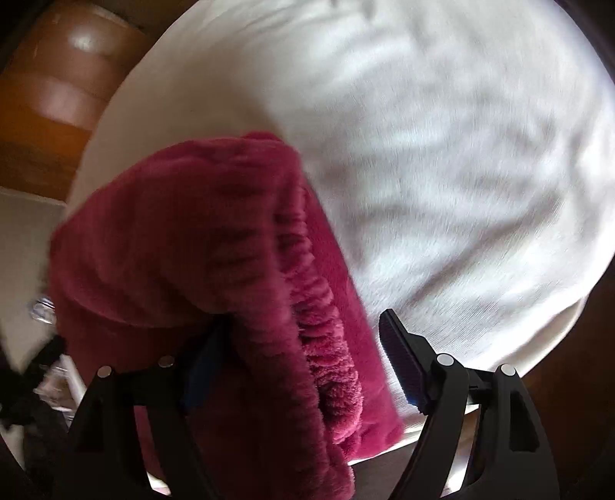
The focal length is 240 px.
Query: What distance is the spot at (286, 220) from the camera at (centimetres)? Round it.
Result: Approximately 10 centimetres
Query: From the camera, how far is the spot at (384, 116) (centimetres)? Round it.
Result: Approximately 13 centimetres
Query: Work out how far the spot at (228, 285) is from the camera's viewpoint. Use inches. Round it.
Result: Approximately 3 inches
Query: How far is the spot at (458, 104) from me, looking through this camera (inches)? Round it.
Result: Approximately 5 inches
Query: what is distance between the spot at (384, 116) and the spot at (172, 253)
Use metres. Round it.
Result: Approximately 0.14 metres
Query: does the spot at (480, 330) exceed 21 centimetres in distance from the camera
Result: No
